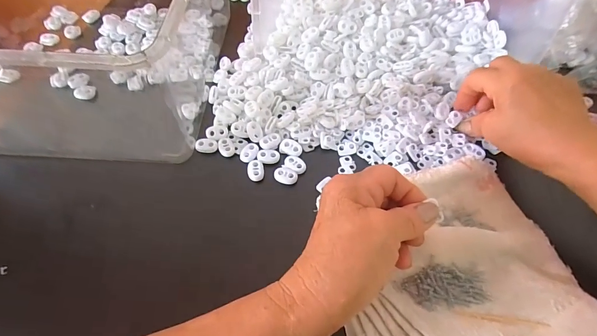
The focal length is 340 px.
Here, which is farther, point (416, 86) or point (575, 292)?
point (416, 86)

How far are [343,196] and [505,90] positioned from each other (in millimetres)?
174

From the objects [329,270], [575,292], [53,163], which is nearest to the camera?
[329,270]

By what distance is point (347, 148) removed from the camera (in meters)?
0.343

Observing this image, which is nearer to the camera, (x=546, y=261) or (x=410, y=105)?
(x=546, y=261)

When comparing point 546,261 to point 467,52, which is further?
point 467,52

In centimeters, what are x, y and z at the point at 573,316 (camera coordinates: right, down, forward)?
(19.0, 10.2, 23.3)

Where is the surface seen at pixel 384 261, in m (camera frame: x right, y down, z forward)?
(0.049, 0.053, 0.193)

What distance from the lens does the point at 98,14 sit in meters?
0.468

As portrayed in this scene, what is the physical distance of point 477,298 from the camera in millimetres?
250

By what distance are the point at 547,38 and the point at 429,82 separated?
111 millimetres

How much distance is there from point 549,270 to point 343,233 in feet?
0.596

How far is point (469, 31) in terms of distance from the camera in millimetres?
404

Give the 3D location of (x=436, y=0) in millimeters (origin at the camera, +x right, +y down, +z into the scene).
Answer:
(175, -213, 429)

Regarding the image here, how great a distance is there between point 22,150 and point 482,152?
520 mm

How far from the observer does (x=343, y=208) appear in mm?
208

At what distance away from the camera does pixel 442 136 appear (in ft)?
1.151

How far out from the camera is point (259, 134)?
1.140 ft

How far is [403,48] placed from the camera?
39.5 cm

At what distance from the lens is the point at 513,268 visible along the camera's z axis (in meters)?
0.258

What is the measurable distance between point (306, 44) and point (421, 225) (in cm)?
24.7

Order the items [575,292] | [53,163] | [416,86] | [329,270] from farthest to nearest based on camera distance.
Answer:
[416,86] → [53,163] → [575,292] → [329,270]

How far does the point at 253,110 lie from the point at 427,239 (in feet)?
0.672
